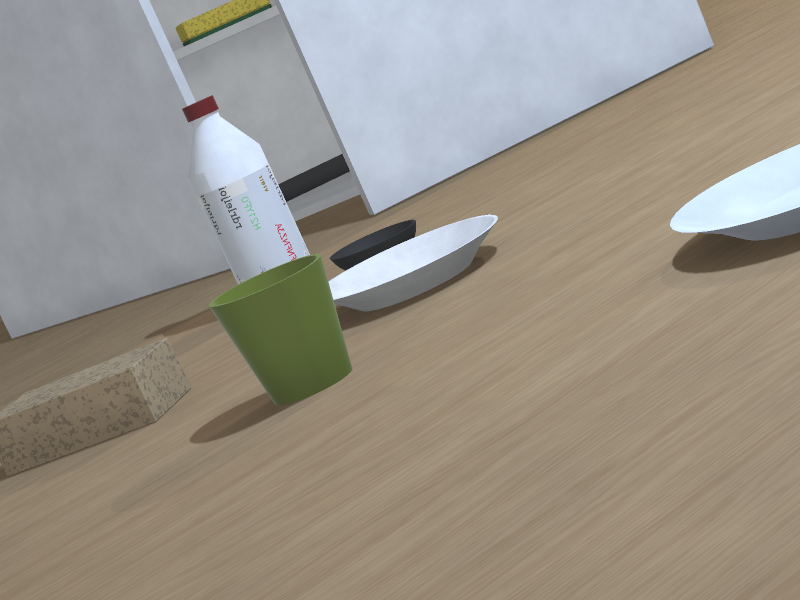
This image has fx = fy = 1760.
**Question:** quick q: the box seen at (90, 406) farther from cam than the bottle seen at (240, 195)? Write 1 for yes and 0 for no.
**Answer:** 0

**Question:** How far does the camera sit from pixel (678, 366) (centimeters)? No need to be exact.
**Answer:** 82 cm

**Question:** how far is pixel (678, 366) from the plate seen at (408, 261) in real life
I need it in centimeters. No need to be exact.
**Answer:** 58 cm

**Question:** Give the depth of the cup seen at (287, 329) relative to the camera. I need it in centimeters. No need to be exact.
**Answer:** 109 cm

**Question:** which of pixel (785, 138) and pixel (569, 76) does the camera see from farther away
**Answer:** pixel (569, 76)

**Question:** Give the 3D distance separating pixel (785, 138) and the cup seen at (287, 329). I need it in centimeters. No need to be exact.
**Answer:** 40 cm

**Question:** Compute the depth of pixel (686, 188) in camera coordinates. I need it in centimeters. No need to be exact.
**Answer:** 124 cm

